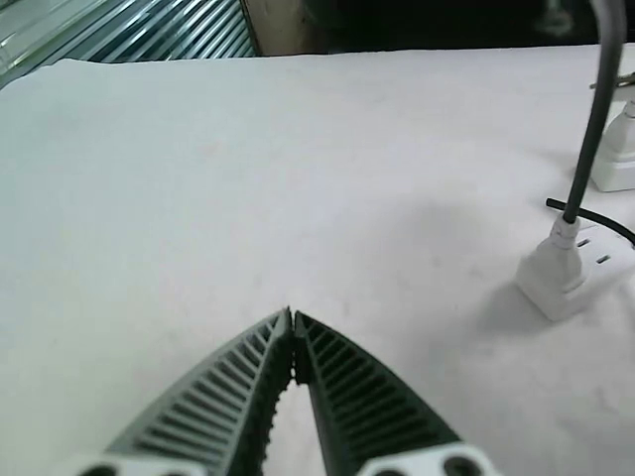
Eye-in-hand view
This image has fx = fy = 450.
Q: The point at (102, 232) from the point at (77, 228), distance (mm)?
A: 18mm
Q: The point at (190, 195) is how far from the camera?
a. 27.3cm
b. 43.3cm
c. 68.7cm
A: a
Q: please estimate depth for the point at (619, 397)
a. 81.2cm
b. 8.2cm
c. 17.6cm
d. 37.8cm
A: c
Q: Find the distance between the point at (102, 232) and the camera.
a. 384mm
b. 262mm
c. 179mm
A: b
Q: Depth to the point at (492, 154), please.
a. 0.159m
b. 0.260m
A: b
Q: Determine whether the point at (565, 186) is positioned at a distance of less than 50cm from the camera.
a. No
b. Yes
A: b
